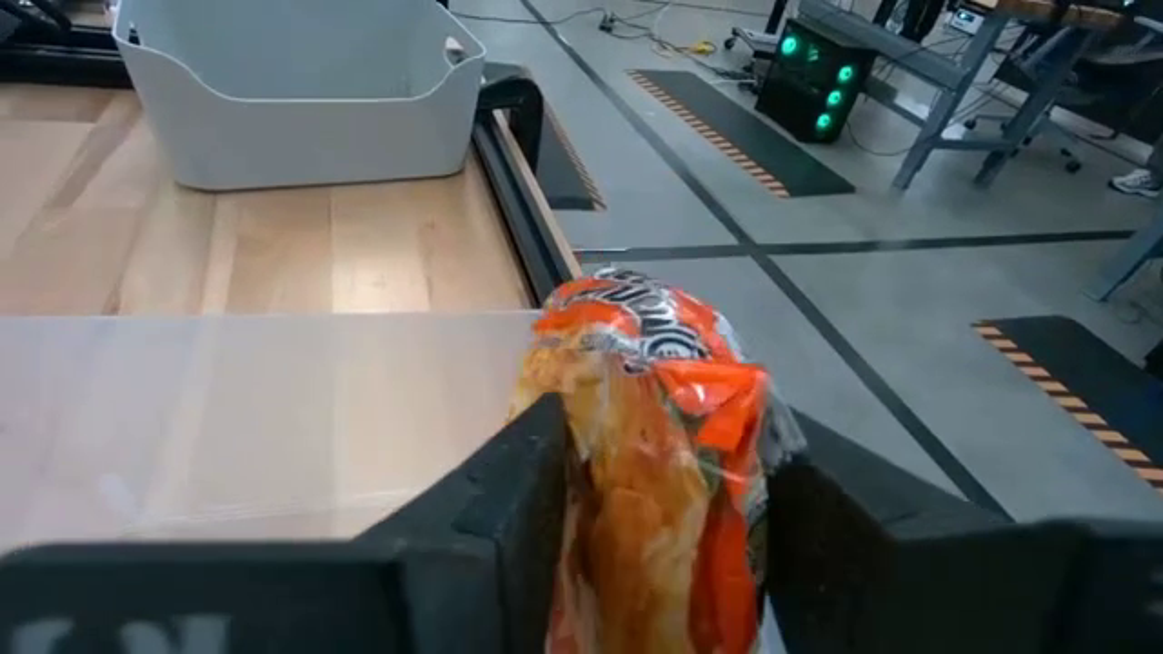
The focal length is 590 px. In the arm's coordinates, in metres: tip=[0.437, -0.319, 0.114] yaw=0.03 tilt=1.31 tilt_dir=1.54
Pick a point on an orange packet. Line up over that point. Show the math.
Orange packet: pixel (653, 427)
Going straight down, the gripper lands at: (636, 425)
Offset right in the image ≈ -0.005 m (measured parallel to the ground, though from here the point appears right of the landing spot)
Offset up in the image ≈ -0.019 m
Image right, in the arm's axes = (cos(yaw), sin(yaw)) = (cos(0.03), sin(0.03)) = (1.000, 0.030)
Image up, in the arm's axes = (-sin(yaw), cos(yaw)) = (-0.030, 1.000)
Move = offset right × image right + offset up × image up = -0.005 × (1.000, 0.030) + (-0.019) × (-0.030, 1.000) = (-0.004, -0.019) m
Goal = tip + move = (0.437, -0.319) + (-0.004, -0.019) = (0.433, -0.338) m
Length of the move = √((-0.004)² + (-0.019)²) = 0.019 m
Lined up before the move (within 0.02 m)? 0.019 < 0.02, so yes
